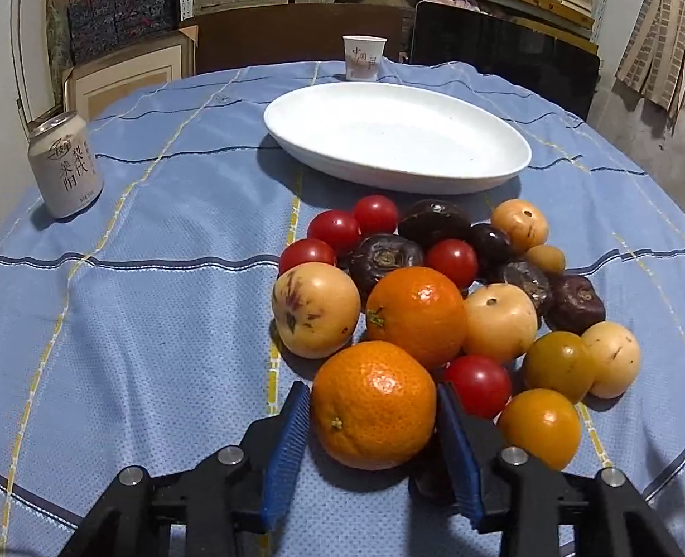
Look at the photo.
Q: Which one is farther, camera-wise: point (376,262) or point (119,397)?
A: I think point (376,262).
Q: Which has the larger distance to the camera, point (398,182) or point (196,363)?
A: Point (398,182) is more distant.
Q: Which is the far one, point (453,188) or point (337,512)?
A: Farther: point (453,188)
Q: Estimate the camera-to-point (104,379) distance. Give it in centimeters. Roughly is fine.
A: Depth: 14 cm.
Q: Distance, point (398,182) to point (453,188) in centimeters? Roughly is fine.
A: It's about 4 cm.
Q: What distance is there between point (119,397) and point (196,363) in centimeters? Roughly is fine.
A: I get 4 cm.
